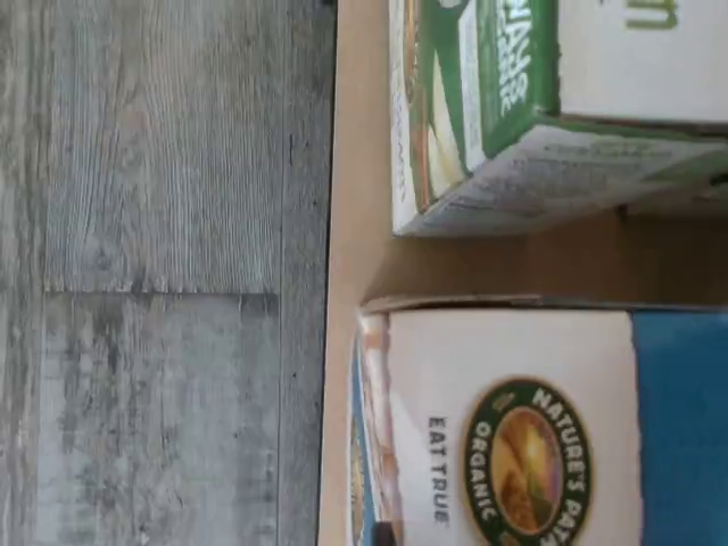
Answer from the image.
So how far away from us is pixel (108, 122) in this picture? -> 39.6 centimetres or so.
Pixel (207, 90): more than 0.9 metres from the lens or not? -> no
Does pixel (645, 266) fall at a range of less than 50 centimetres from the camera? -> yes
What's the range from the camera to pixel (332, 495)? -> Around 31.7 centimetres.
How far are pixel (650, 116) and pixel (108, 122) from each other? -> Just about 34.5 centimetres.
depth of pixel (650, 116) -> Its depth is about 12.3 centimetres.
